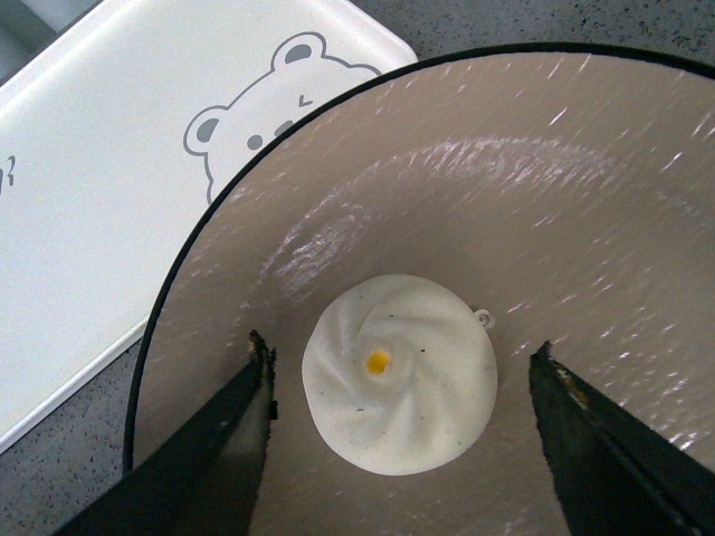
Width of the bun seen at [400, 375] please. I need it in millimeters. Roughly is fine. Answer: 54 millimeters.
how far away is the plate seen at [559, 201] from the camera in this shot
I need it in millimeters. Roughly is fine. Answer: 146 millimeters.
